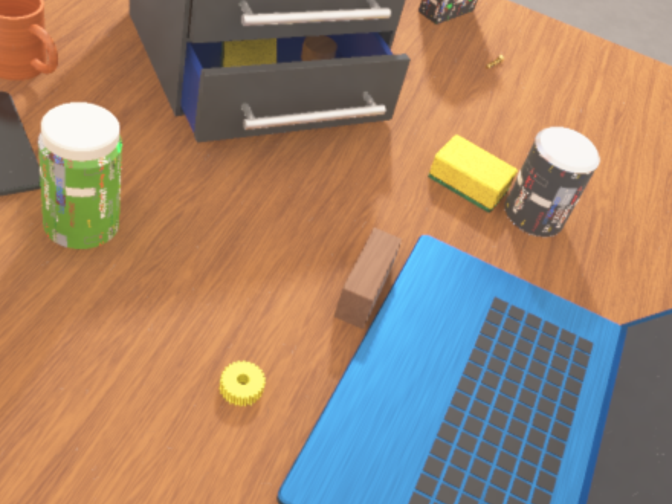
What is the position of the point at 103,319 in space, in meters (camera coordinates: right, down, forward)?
(-0.208, 0.061, 0.779)

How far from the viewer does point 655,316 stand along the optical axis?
2.804 ft

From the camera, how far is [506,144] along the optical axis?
107.9 centimetres

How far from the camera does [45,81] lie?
0.980 m

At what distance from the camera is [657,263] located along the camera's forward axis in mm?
983

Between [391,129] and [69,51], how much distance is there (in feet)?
1.299

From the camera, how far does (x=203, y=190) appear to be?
3.000ft

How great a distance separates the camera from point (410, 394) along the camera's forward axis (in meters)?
0.775

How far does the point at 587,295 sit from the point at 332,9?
0.424 meters

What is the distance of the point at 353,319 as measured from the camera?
825mm

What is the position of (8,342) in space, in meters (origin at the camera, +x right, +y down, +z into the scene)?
(-0.278, 0.077, 0.745)

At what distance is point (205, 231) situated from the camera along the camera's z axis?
0.875 metres

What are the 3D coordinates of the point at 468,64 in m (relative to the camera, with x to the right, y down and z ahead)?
(0.186, -0.264, 1.185)

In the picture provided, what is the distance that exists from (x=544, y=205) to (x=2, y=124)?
58.6cm

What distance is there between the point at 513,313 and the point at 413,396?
16.0 cm

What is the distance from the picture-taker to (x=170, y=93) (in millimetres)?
987

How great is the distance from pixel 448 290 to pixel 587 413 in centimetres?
18.1
